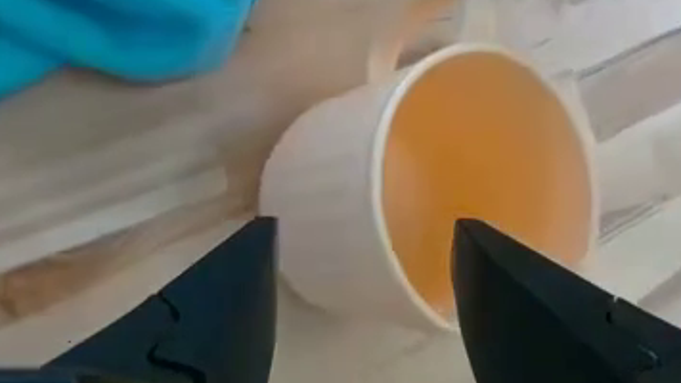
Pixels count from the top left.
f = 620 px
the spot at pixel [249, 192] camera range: 239 millimeters
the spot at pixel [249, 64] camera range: 243 millimeters
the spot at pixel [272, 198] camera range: 226 millimeters
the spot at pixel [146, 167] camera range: 219 millimeters
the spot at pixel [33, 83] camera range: 200 millimeters
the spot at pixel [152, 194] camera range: 219 millimeters
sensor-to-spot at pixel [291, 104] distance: 252 millimeters
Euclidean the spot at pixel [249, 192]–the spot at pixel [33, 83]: 86 millimeters
